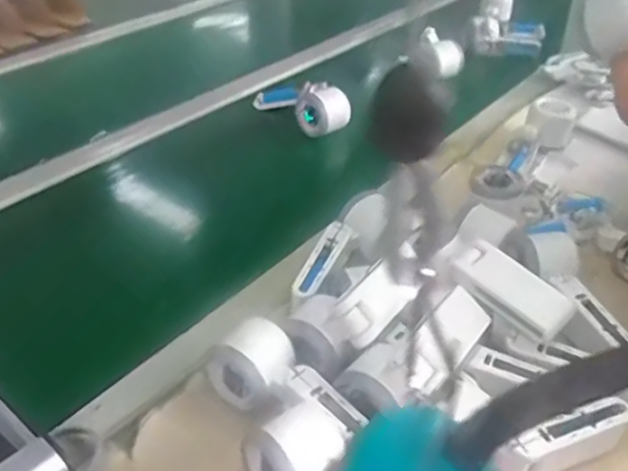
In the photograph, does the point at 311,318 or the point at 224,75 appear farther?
the point at 224,75

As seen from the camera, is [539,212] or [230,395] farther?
[539,212]

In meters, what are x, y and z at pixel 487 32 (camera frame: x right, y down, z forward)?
(0.288, -0.337, 1.092)

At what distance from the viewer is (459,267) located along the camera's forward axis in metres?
0.534

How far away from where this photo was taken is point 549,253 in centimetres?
59.7

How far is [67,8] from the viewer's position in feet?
4.015

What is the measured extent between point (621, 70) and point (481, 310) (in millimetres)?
272

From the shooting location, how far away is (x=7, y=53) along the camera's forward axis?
1.155 metres

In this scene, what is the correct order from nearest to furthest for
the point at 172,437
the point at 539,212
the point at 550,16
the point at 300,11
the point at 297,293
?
the point at 172,437, the point at 297,293, the point at 539,212, the point at 300,11, the point at 550,16

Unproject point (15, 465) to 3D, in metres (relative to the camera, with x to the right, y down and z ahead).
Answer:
(-0.136, 0.105, 0.305)

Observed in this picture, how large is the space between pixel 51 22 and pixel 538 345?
41.67 inches

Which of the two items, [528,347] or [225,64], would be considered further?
[225,64]

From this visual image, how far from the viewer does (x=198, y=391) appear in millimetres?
513

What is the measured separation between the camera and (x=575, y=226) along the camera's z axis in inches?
26.89

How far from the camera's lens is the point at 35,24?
118.7 cm

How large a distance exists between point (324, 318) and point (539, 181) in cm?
36.6

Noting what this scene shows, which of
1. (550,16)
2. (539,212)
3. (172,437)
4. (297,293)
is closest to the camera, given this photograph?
(172,437)

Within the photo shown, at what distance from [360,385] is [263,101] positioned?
55.4cm

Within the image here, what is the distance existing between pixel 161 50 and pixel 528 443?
55.99 inches

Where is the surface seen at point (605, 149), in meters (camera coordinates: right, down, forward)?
(0.371, -0.110, 0.832)

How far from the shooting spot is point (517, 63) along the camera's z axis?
1.083m

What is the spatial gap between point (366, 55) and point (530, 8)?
2.470 ft

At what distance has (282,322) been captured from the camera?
519mm
